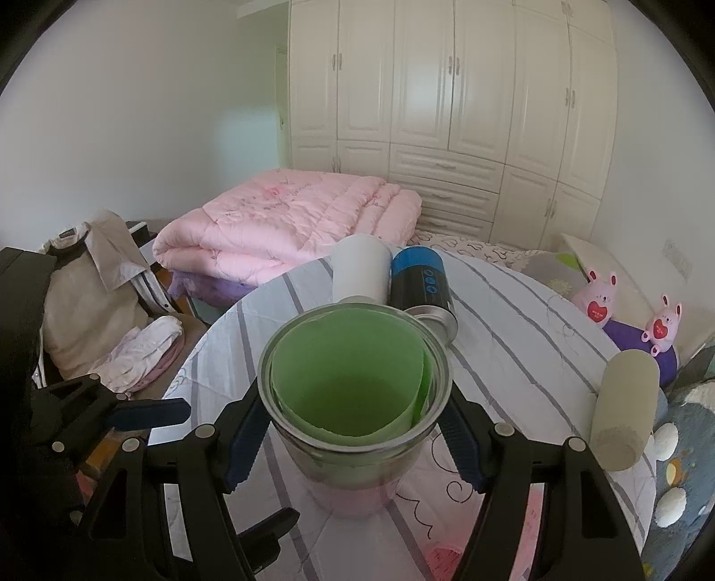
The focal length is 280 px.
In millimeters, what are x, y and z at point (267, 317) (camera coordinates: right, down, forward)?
(-93, 13, 296)

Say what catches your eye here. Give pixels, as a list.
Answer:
- upright glass cup (355, 402)

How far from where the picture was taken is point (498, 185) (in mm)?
1514

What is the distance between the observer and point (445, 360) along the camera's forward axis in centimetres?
9.2

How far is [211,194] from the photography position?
7.391 feet

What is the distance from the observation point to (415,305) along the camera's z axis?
23.4 cm

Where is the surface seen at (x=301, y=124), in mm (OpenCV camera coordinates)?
(-378, -1352, 1699)

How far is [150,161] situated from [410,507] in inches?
99.11

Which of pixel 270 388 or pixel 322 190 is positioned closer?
pixel 270 388

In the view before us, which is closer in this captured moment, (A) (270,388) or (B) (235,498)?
(A) (270,388)

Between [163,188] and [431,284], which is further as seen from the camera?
[163,188]

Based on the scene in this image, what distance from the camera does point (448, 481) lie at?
0.532 ft

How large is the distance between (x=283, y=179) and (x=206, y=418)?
1404 mm

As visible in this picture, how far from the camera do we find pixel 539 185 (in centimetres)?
138.5

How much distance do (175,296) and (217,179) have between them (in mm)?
1759

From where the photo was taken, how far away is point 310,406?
11.8 centimetres

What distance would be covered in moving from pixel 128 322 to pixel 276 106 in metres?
3.065

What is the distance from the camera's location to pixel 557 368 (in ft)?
0.772
